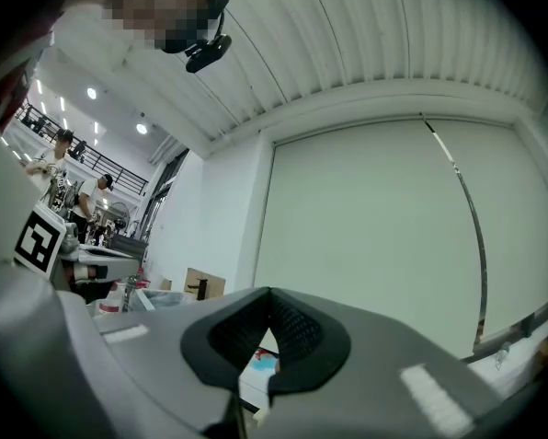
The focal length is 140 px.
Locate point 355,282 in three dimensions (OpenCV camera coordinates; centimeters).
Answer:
(51.2, 39.1, 76.2)

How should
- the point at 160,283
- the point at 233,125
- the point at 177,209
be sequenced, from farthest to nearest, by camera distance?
the point at 177,209, the point at 233,125, the point at 160,283

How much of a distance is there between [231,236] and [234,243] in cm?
7.4

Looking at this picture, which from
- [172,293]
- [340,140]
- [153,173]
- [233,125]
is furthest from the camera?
[153,173]

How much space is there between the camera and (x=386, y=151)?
940 millimetres

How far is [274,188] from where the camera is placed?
137.5 cm

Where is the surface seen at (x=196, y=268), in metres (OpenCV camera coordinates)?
(-0.764, 0.481, 1.221)

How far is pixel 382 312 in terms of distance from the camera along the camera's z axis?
2.021 ft

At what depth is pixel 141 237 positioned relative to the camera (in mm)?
3995

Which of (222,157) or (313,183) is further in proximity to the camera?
(222,157)

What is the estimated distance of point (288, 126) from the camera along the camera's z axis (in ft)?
4.71

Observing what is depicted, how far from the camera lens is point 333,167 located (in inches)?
44.80

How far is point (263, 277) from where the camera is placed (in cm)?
107.3

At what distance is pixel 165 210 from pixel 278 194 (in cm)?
243.8

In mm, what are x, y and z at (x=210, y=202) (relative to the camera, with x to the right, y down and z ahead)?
(-745, -206, 1531)

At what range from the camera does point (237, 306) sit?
0.07 meters

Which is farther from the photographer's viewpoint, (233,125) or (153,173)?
(153,173)

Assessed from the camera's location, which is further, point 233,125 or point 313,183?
point 233,125

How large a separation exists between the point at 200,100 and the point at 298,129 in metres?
1.35

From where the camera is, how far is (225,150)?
6.218ft

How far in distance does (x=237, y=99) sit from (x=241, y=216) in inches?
58.53

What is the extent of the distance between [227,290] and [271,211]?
0.77 meters

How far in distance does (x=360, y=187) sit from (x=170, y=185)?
4912 mm
